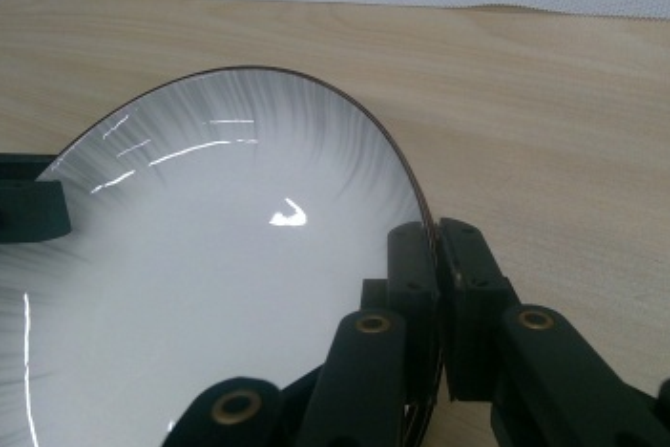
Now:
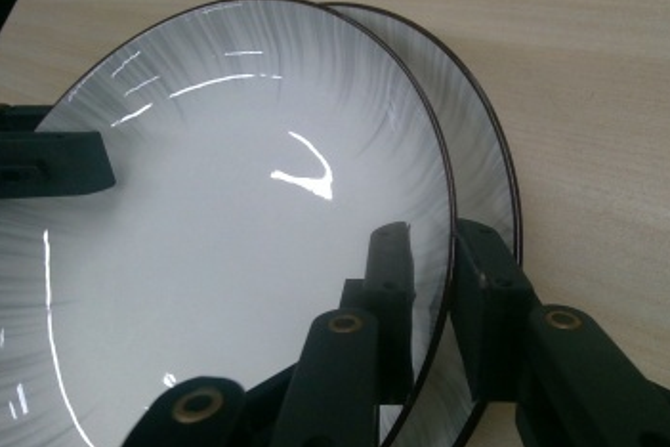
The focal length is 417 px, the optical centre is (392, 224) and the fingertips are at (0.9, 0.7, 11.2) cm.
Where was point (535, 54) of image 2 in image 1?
[463, 139]
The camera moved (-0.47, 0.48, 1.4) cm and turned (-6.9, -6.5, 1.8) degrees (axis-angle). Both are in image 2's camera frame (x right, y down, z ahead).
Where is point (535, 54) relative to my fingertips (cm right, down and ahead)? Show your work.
In image 1: (463, 139)
Lens distortion: small
Without the rotation = (463, 139) rotated by (6.9, 6.5, -1.8) degrees = (512, 79)
Disparity in y = 79 − 54 = 25 px
Pixels from centre = 79 − 224 = -145 px
Depth = (focal length × move down − pixels from centre × move ahead) / disparity = (417 × 0.48 − (-145) × 1.4) / 25 = (200.16 − (-203)) / 25 = 403.16 / 25 = 16.1 cm
Right of the camera = (x − centre x) × depth / focal length = (535 − 392) × 16.1 / 417 = 5.5 cm
Down from the camera = (y − centre y) × depth / focal length = (54 − 224) × 16.1 / 417 = -6.6 cm
From the fingertips = (right, down, depth) − fingertips = (5.5, -6.6, 16.1) − (0.9, 0.7, 11.2) = (4.6, -7.3, 4.9) cm
If I closed now, would that point be between the fingertips? no
